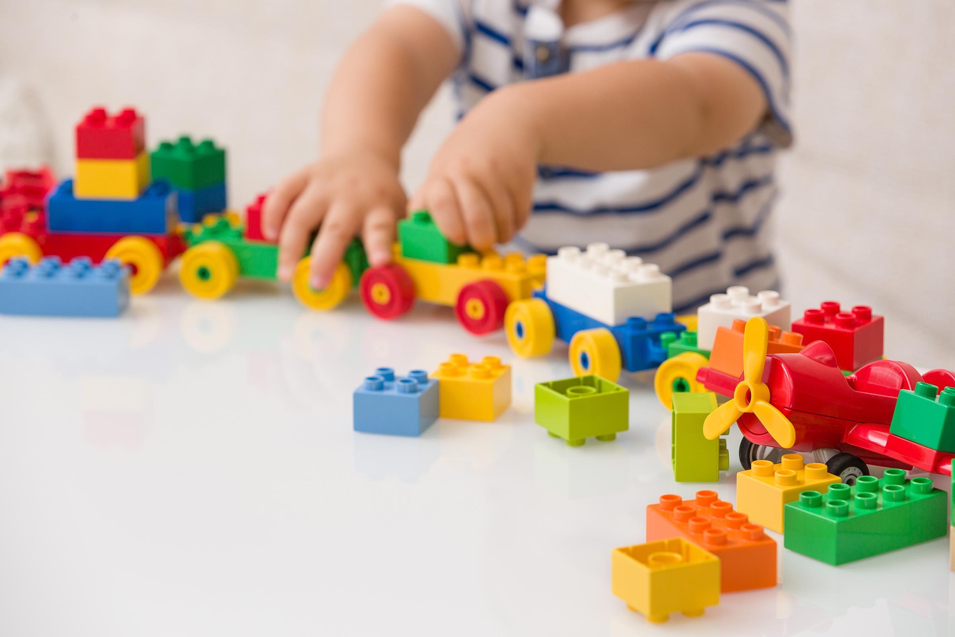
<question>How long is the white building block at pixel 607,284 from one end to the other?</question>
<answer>67 millimetres</answer>
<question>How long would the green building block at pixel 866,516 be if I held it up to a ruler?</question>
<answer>64 millimetres</answer>
